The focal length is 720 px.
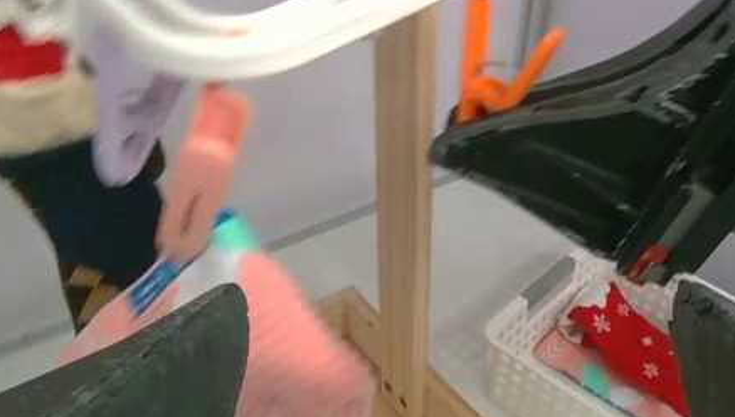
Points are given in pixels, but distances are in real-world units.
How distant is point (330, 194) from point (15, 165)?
1.820 ft

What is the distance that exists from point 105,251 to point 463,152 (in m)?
0.183

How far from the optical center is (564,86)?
256mm

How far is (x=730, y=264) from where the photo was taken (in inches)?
30.16

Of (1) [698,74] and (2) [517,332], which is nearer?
(1) [698,74]

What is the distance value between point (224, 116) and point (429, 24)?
24.0 centimetres

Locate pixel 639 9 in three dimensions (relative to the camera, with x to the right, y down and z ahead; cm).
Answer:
(30.1, -22.0, 76.2)

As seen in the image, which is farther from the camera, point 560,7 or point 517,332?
point 560,7

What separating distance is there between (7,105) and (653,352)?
56.4cm

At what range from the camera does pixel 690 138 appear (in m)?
0.222

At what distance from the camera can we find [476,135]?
262 mm

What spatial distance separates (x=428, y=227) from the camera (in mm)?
517

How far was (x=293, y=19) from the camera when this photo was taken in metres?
0.208

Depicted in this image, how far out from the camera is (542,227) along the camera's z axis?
852 mm

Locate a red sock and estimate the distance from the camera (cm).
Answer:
(624, 335), 66.0 cm

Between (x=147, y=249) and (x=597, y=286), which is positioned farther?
(x=597, y=286)

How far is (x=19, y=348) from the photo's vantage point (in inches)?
28.11

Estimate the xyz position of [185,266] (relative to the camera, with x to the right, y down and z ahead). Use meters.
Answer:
(-0.057, 0.019, 0.241)

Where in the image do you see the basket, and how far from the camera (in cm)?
[550, 380], 56.7 cm
